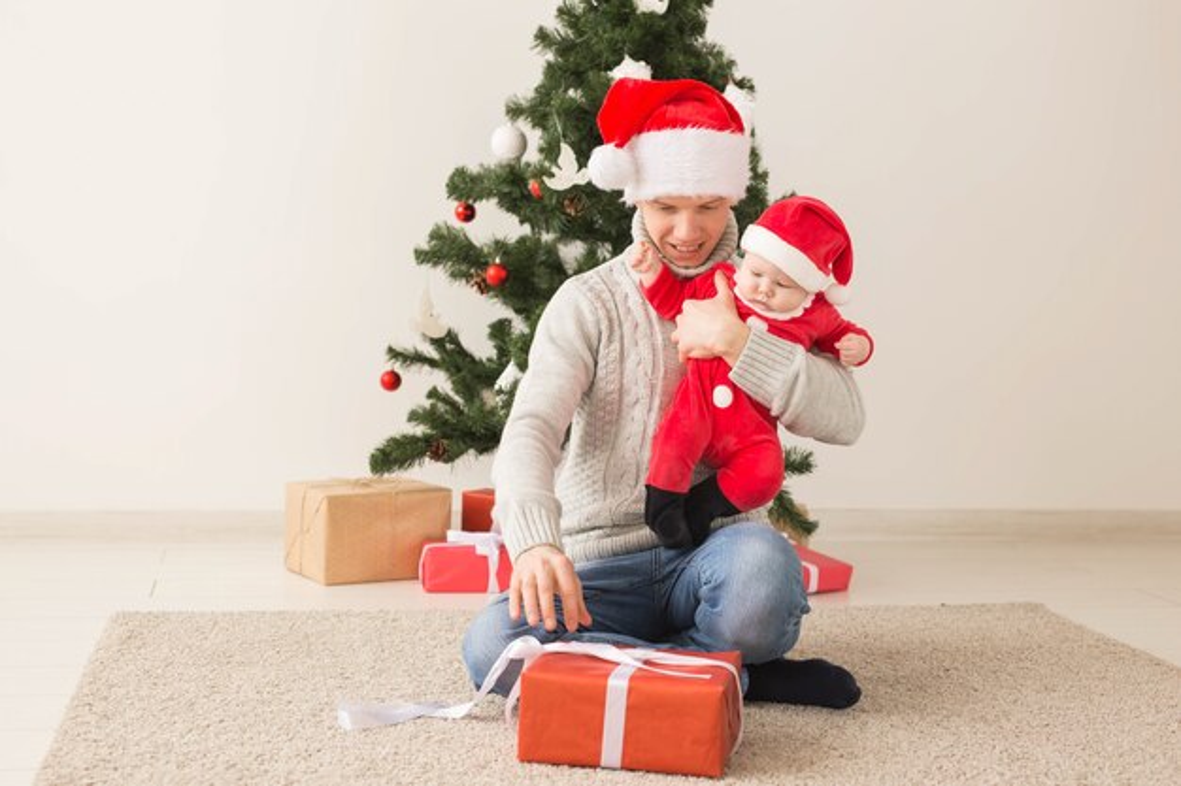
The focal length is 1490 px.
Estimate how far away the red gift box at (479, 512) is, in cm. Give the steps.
Opposite edges: (477, 488), (477, 532)
Real span ≈ 8.4 cm
Span in the image = 532 − 488 = 44 px
Depth = focal length × real span ÷ span in the image = 1490 × 8.4 ÷ 44 = 284.5 cm
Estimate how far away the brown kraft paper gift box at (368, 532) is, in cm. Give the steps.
Opposite edges: (284, 525), (450, 525)
Real span ≈ 30.1 cm
Span in the image = 450 − 284 = 166 px
Depth = focal length × real span ÷ span in the image = 1490 × 30.1 ÷ 166 = 270.2 cm
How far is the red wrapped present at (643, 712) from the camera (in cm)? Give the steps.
Opposite edges: (516, 705), (742, 720)
Real span ≈ 23.4 cm
Span in the image = √((742 − 516)² + (720 − 705)²) = 226 px
Depth = focal length × real span ÷ span in the image = 1490 × 23.4 ÷ 226 = 154.3 cm
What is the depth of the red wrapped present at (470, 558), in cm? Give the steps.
Opposite edges: (418, 563), (510, 563)
Real span ≈ 16.2 cm
Span in the image = 510 − 418 = 92 px
Depth = focal length × real span ÷ span in the image = 1490 × 16.2 ÷ 92 = 262.4 cm
